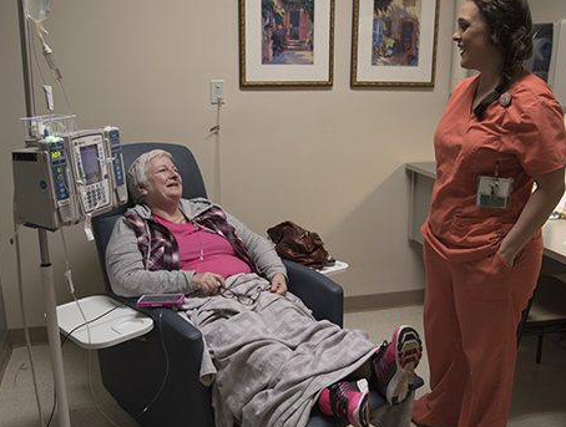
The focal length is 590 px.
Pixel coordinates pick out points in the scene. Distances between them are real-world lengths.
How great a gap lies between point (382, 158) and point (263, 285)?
130 cm

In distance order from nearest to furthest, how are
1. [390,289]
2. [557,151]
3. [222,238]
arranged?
[557,151] < [222,238] < [390,289]

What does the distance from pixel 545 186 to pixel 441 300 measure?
57 centimetres

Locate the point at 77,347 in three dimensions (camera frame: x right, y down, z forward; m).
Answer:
(-1.02, 0.67, 2.91)

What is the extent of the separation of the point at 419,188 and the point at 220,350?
1.79 meters

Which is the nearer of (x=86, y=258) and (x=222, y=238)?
(x=222, y=238)

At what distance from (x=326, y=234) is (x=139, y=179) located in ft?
4.07

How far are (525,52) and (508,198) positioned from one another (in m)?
0.44

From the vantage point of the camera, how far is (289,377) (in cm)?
173

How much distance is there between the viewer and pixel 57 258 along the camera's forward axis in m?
2.87

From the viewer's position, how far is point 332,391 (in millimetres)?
1689

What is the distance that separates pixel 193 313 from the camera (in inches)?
80.0

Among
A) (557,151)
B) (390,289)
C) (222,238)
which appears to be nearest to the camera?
(557,151)

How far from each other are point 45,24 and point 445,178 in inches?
72.9

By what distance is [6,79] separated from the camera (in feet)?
8.72

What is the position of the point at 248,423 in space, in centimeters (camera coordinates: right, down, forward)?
(-10, 63, 174)

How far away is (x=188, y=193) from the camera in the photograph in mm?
2535

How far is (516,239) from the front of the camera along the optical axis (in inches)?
70.1

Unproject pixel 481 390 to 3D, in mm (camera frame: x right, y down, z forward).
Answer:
(661, 589, 1957)

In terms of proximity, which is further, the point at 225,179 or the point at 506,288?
the point at 225,179

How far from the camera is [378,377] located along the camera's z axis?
1.78m

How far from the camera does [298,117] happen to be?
3.06m

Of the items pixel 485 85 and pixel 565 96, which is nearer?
pixel 485 85
